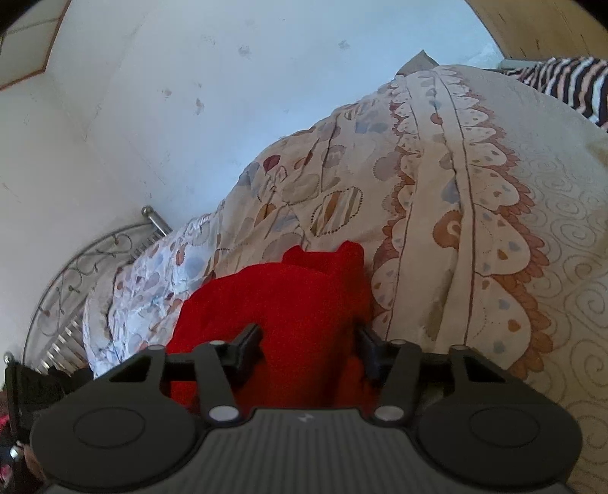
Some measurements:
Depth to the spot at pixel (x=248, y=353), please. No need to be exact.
10 cm.
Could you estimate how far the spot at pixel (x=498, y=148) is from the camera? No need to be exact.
17 cm.
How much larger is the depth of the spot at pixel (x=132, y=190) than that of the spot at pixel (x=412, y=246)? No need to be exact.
158 cm.
